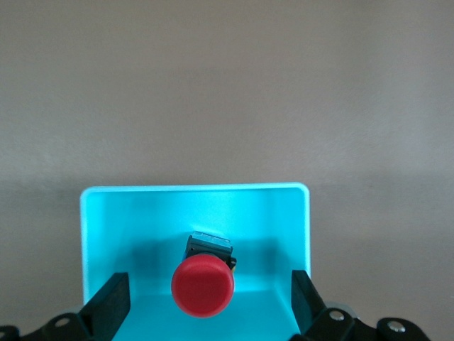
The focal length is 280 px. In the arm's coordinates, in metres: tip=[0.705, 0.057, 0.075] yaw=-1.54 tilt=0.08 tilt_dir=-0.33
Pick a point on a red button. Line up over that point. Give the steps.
Red button: at (202, 280)
Where the gripper would land: (211, 277)
Gap right in the image ≈ -0.006 m
Gap up in the image ≈ -0.001 m
Image right, in the arm's axes = (cos(yaw), sin(yaw)) = (cos(-1.54), sin(-1.54)) = (0.031, -1.000)
Image up, in the arm's axes = (-sin(yaw), cos(yaw)) = (1.000, 0.031)
Move = gap right × image right + gap up × image up = -0.006 × (0.031, -1.000) + (-0.001) × (1.000, 0.031) = (-0.001, 0.006) m
Goal = tip + move = (0.705, 0.057) + (-0.001, 0.006) = (0.704, 0.063) m
Distance to move = √((-0.001)² + 0.006²) = 0.006 m
Lined up before the move (within 0.02 m)? 0.006 < 0.02, so yes
